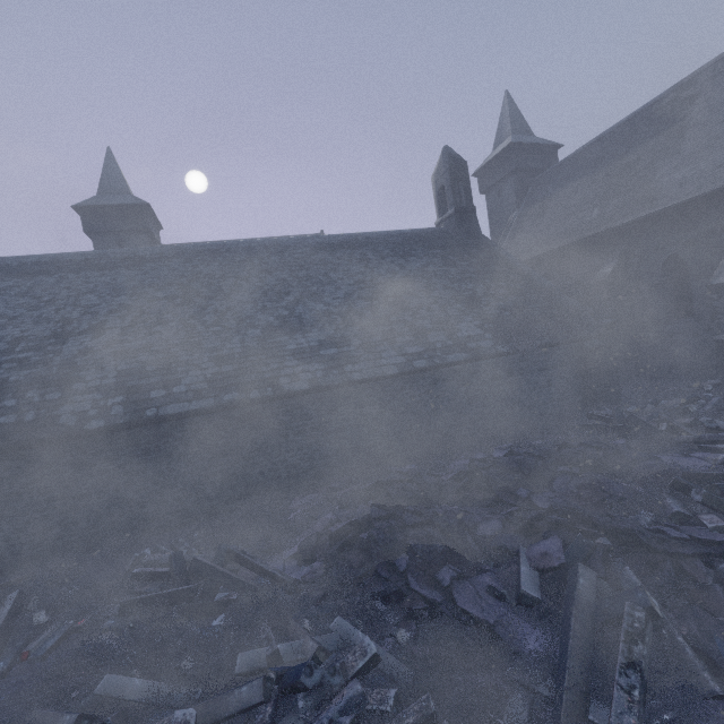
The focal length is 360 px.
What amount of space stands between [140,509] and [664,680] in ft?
32.4

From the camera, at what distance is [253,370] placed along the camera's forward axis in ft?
33.5

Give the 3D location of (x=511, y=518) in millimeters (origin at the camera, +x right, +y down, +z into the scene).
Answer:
(2520, 2634, 6086)

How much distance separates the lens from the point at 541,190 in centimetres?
2338

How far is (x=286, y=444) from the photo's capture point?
389 inches

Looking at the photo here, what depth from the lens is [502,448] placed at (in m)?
10.3

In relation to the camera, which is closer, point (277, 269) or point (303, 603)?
point (303, 603)

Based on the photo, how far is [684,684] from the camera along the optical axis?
3.30 meters

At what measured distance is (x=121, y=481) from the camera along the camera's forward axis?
8.71 metres

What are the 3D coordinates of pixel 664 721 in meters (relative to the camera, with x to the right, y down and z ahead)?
(2.63, 3.12, 3.15)

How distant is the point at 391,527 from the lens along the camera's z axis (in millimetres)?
5992

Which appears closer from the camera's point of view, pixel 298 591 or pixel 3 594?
pixel 298 591

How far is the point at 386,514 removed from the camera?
6.59 metres

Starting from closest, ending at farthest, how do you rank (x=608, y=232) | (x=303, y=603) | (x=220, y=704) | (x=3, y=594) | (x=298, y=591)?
(x=220, y=704), (x=303, y=603), (x=298, y=591), (x=3, y=594), (x=608, y=232)

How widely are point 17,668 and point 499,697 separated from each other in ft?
21.9

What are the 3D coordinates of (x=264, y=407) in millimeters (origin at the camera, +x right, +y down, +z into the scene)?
(-2623, 1228, 9703)

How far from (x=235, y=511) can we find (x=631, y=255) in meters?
18.3

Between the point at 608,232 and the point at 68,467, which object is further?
the point at 608,232

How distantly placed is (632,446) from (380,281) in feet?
31.3

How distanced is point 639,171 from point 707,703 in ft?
64.8

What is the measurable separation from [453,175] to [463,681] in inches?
759

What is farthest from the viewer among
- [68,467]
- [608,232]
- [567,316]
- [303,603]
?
[608,232]

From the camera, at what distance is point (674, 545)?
474 centimetres
